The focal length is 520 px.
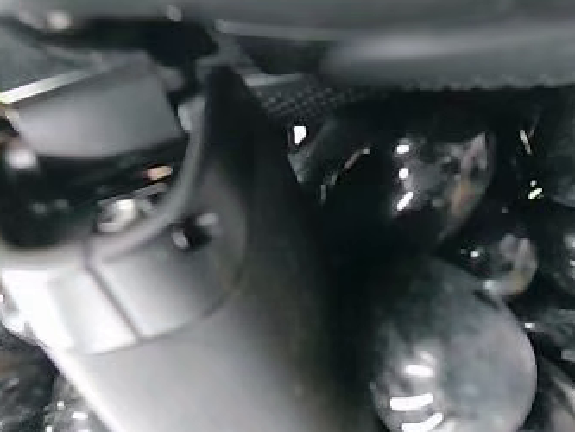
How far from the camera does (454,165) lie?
72 mm

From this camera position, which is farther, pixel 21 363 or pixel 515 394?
pixel 21 363

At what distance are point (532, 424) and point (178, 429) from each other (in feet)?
0.195

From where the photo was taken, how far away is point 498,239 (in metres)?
0.085

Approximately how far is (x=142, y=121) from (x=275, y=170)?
0.052ft

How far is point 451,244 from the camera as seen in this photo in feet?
0.280

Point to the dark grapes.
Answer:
(491,318)

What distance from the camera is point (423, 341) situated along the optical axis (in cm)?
6.6

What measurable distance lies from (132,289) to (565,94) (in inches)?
2.60

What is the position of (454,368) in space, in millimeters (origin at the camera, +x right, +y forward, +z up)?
(22, 65, -20)

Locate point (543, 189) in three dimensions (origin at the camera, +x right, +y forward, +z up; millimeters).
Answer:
(44, 86, 5)

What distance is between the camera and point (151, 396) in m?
0.059

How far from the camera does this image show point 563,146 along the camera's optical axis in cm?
7.7

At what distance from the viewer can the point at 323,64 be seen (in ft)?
0.183

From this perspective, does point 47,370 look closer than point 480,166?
No

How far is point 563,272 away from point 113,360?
76 mm

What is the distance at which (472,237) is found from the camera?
3.32 inches
